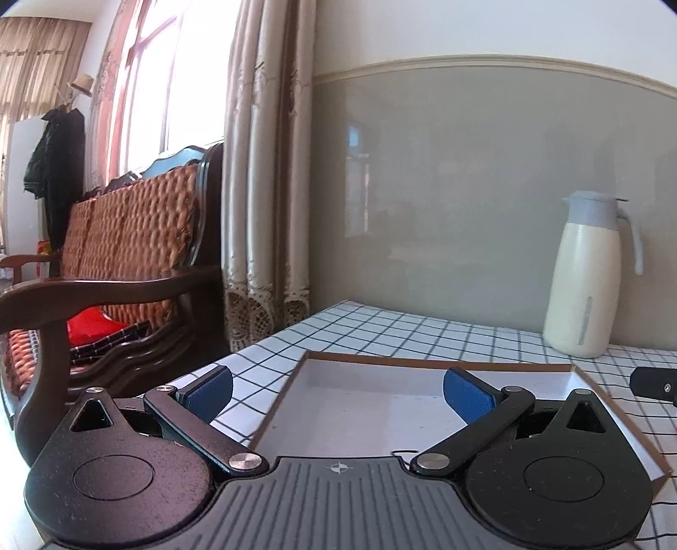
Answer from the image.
The estimated depth of the spot at pixel (338, 296) from the camera is 75 centimetres.
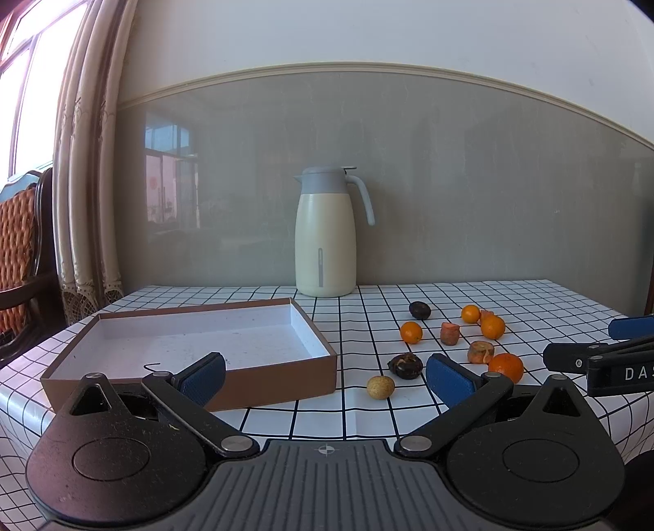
The estimated depth of the spot at pixel (189, 513) from the camera is 4 centimetres.
